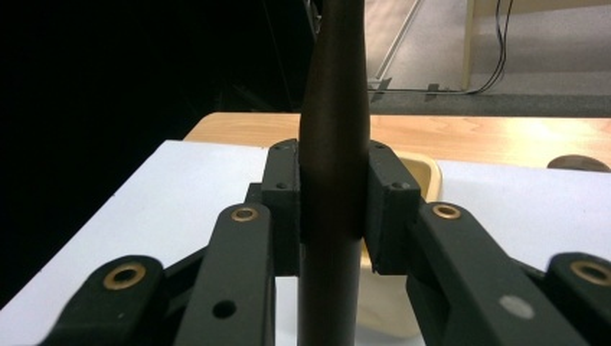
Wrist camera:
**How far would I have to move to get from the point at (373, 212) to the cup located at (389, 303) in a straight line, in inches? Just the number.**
4.6

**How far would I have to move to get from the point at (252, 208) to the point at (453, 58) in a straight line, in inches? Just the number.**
72.3

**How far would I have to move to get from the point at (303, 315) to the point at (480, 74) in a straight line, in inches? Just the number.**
66.3

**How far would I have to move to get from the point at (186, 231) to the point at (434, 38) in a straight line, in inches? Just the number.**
75.3

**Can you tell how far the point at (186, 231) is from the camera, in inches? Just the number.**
14.3

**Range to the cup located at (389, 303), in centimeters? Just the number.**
18.1

